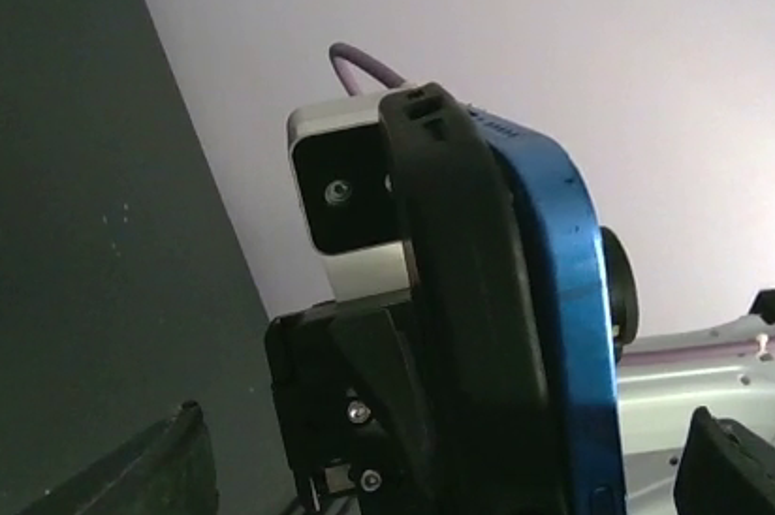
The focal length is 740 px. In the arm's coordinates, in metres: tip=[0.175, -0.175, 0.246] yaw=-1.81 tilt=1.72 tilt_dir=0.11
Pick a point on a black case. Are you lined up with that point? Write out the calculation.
Black case: at (501, 453)
Going straight down, the gripper lands at: (446, 456)
Offset right in the image ≈ 0.003 m
Offset up in the image ≈ 0.001 m
Image right, in the arm's axes = (cos(yaw), sin(yaw)) = (cos(-1.81), sin(-1.81)) = (-0.237, -0.972)
Image up, in the arm's axes = (-sin(yaw), cos(yaw)) = (0.972, -0.237)
Move = offset right × image right + offset up × image up = 0.003 × (-0.237, -0.972) + 0.001 × (0.972, -0.237) = (0.000, -0.003) m
Target = tip + move = (0.175, -0.175) + (0.000, -0.003) = (0.175, -0.178) m
Length of the move = √(0.000² + (-0.003)²) = 0.003 m
Lined up (within 0.02 m)? 0.003 < 0.02, so yes
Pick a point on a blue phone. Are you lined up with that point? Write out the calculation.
Blue phone: at (555, 213)
Going straight down, the gripper lands at: (446, 456)
Offset right in the image ≈ -0.024 m (measured parallel to the ground, though from here the point appears right of the landing spot)
Offset up in the image ≈ -0.006 m (measured parallel to the ground, though from here the point appears above the landing spot)
Image right, in the arm's axes = (cos(yaw), sin(yaw)) = (cos(-1.81), sin(-1.81)) = (-0.237, -0.972)
Image up, in the arm's axes = (-sin(yaw), cos(yaw)) = (0.972, -0.237)
Move = offset right × image right + offset up × image up = -0.024 × (-0.237, -0.972) + (-0.006) × (0.972, -0.237) = (0.000, 0.025) m
Target = tip + move = (0.175, -0.175) + (0.000, 0.025) = (0.175, -0.150) m
Length of the move = √(0.000² + 0.025²) = 0.025 m
Lined up (within 0.02 m)? 0.025 ≥ 0.02, so no
